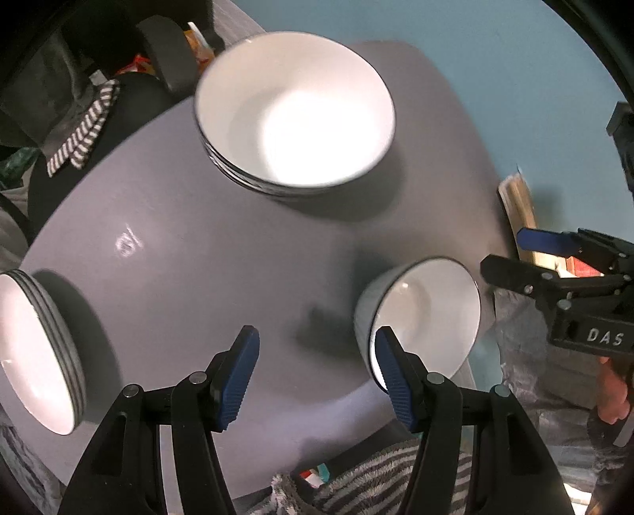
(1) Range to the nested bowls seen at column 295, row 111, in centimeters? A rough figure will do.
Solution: About 15 cm.
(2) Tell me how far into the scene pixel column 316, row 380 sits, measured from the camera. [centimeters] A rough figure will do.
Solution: About 19 cm.
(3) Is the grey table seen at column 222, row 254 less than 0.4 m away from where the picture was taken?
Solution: Yes.
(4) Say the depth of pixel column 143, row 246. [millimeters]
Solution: About 155 mm.
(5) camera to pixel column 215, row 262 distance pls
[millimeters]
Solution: About 170 mm.
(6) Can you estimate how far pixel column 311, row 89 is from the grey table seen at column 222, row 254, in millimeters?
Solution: About 138 mm.
